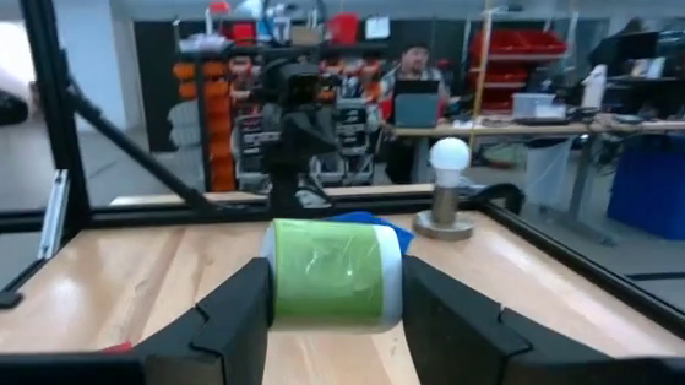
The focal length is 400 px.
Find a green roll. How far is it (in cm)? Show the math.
Position in the image: (335, 259)
Edges: (274, 273), (401, 277)
Size in pixels = √((401 − 274)² + (277 − 273)²) = 127 px
Actual size ≈ 3.1 cm
Depth = focal length × actual size ÷ size in pixels = 400 × 3.1 ÷ 127 = 9.8 cm
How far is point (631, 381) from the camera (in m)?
0.04
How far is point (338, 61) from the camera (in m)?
2.16
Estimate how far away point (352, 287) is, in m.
0.09
